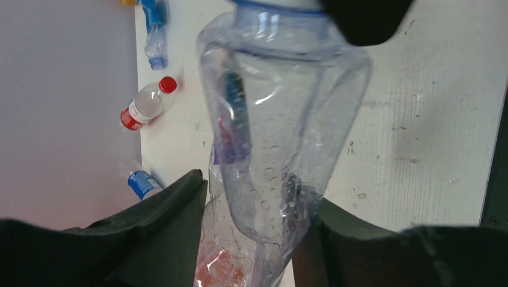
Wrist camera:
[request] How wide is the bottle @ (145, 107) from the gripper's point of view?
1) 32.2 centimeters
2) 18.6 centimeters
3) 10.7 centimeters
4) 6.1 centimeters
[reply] 4
